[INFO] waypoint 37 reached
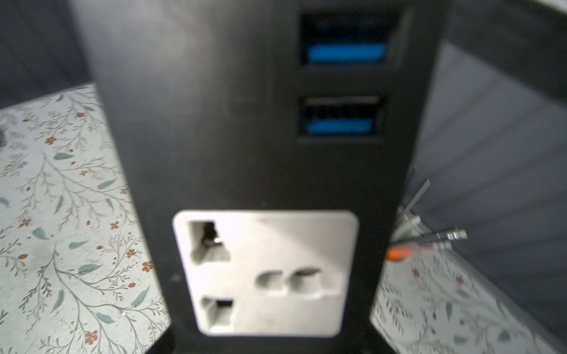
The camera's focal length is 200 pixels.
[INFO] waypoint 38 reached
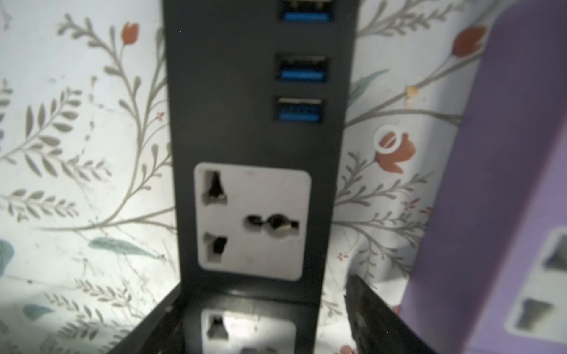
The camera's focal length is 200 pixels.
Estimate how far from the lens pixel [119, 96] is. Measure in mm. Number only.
82
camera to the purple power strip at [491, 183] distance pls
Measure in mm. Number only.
64
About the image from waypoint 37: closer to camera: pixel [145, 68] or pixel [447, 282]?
pixel [145, 68]
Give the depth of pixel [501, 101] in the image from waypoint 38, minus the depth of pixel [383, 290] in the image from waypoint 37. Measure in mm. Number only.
-293
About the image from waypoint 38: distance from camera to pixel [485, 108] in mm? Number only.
66
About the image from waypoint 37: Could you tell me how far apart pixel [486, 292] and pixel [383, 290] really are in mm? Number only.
213
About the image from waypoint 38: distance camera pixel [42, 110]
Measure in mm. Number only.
88
